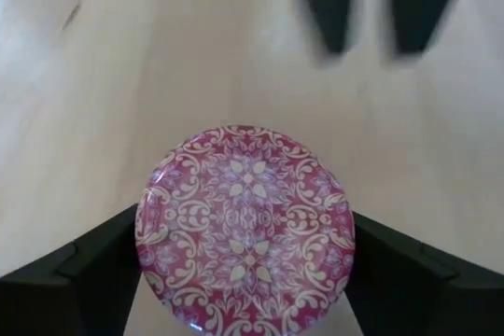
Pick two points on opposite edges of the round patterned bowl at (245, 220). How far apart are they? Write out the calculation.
Real size ≈ 5.8 cm
Opposite edges: (136, 230), (353, 230)
Size in pixels = 353 − 136 = 217 px
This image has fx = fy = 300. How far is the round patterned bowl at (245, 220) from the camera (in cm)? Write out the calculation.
Depth = focal length × real size ÷ size in pixels = 300 × 5.8 ÷ 217 = 8.0 cm
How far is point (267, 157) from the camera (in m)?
0.089
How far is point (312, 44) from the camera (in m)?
0.164
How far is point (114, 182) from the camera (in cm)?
13.1
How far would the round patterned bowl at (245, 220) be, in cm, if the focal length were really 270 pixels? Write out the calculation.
Depth = focal length × real size ÷ size in pixels = 270 × 5.8 ÷ 217 = 7.2 cm
